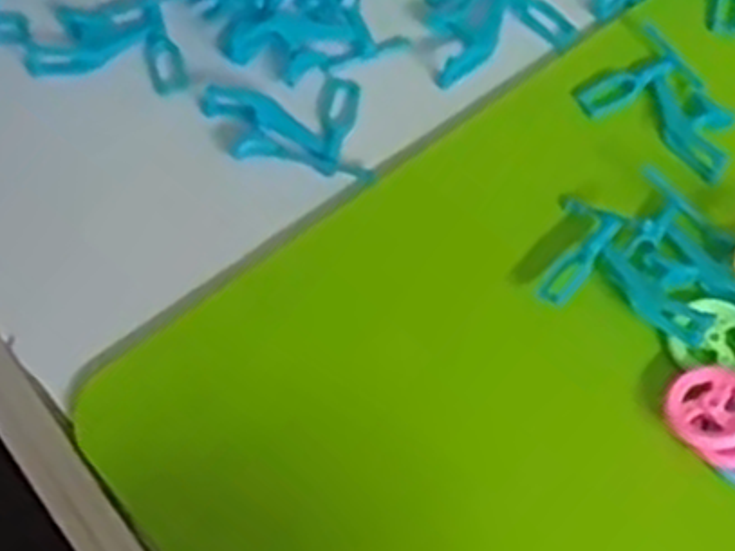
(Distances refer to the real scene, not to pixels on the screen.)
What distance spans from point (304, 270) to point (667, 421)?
0.128m

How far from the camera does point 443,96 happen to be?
473mm

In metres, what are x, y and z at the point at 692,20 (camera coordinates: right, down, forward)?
(0.119, -0.093, 0.486)

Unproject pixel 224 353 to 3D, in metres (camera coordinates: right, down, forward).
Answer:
(-0.046, 0.025, 0.417)

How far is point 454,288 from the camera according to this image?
1.424ft

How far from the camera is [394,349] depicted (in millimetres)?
422

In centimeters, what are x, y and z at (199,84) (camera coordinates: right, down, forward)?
(-6.0, -6.7, 46.8)

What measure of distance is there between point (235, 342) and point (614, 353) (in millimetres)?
124

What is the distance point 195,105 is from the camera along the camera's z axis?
0.465m

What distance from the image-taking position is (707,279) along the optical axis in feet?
1.436

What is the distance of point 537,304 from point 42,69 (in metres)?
0.193

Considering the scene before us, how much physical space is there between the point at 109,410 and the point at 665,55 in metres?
0.234

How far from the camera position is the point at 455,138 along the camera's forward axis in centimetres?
46.6

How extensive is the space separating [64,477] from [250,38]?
174mm

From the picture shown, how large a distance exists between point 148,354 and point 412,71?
14.4 centimetres

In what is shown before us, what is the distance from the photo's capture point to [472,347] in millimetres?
426

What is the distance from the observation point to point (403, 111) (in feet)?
1.544

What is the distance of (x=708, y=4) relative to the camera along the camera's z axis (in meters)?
0.489
